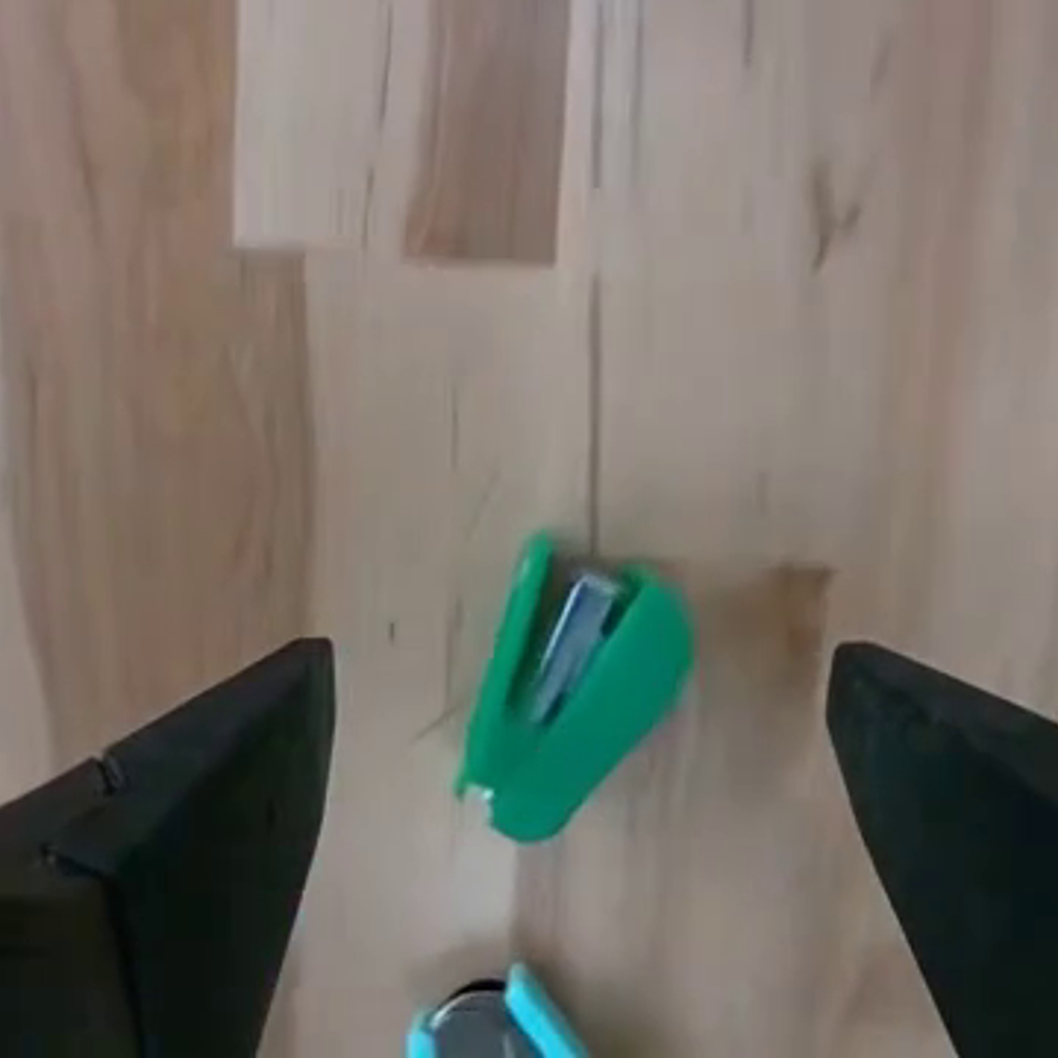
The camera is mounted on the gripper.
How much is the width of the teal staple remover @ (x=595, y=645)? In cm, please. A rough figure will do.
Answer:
3 cm
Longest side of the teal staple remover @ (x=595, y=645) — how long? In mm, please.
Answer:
43 mm
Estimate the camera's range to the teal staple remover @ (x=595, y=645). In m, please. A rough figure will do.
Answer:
0.14 m
